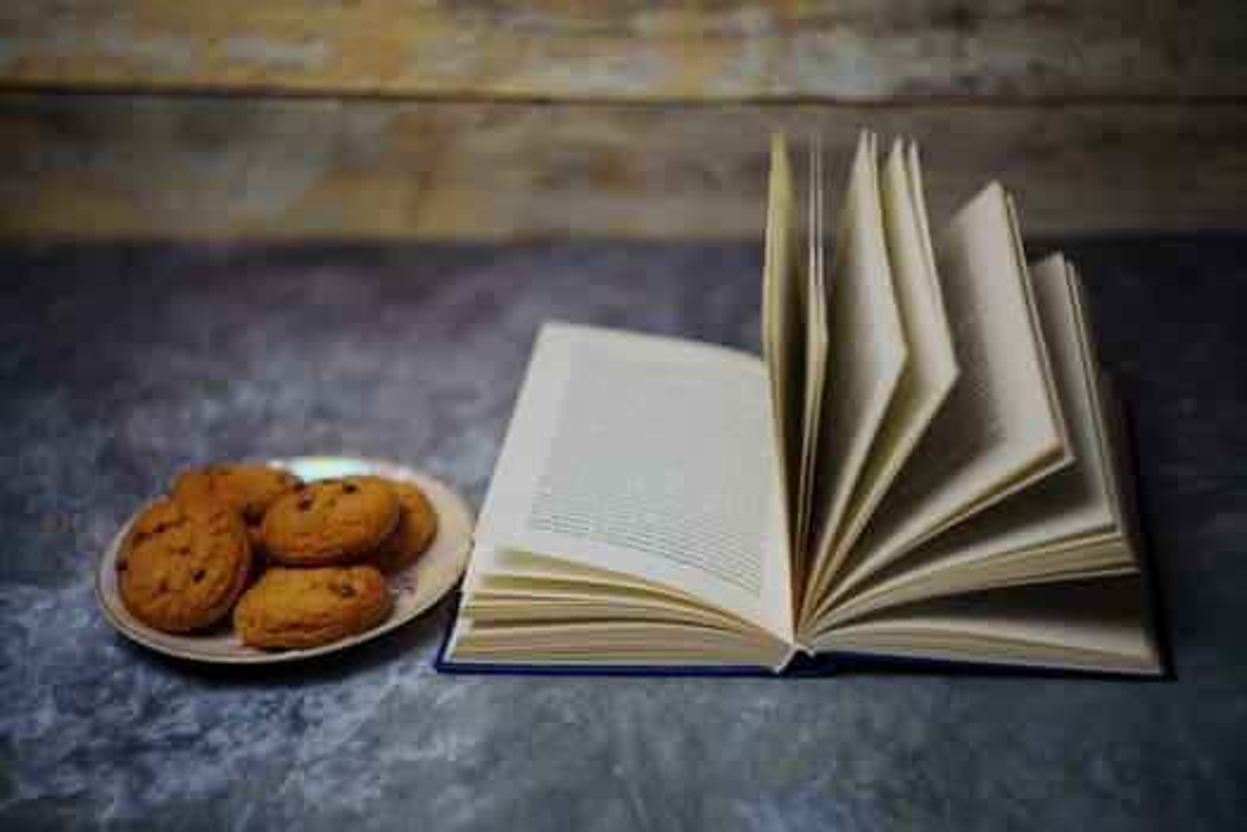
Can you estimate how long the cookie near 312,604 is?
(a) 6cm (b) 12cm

a

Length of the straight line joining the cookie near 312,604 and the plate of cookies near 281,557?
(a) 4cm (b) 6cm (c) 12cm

a

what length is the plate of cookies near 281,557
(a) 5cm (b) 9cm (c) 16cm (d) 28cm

c

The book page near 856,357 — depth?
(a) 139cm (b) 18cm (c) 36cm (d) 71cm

d

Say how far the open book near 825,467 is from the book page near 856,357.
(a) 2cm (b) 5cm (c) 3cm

b

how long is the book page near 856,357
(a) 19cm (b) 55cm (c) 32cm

a

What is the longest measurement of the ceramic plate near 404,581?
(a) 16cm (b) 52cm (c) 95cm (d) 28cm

a

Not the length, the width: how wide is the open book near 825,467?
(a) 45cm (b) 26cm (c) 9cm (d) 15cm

b

